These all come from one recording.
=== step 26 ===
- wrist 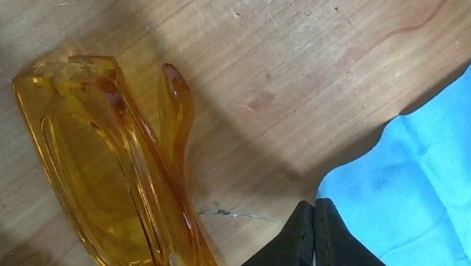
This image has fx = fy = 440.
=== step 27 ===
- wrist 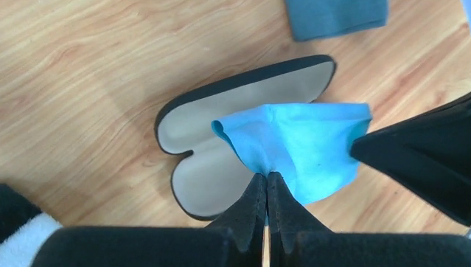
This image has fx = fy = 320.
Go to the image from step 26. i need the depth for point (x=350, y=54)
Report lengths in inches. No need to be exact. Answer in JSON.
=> {"answer_in": 5}
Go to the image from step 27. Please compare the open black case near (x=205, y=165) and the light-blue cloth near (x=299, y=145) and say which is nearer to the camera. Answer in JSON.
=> {"answer": "light-blue cloth"}
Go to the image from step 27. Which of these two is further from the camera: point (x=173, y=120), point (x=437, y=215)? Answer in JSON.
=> {"answer": "point (x=437, y=215)"}
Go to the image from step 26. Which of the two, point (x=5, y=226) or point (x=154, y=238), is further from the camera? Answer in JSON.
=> {"answer": "point (x=5, y=226)"}
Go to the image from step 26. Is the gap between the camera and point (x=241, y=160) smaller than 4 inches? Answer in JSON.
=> {"answer": false}
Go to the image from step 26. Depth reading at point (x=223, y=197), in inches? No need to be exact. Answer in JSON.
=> {"answer_in": 6}
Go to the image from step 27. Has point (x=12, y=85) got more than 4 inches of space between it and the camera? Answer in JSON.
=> {"answer": true}
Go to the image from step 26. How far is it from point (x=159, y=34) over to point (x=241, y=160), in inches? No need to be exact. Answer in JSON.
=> {"answer_in": 2}
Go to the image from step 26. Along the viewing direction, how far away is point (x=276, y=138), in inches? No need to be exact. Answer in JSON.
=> {"answer_in": 6}
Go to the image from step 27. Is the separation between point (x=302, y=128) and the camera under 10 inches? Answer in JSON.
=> {"answer": true}
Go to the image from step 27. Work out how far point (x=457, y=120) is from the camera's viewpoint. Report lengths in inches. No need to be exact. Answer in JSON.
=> {"answer_in": 6}
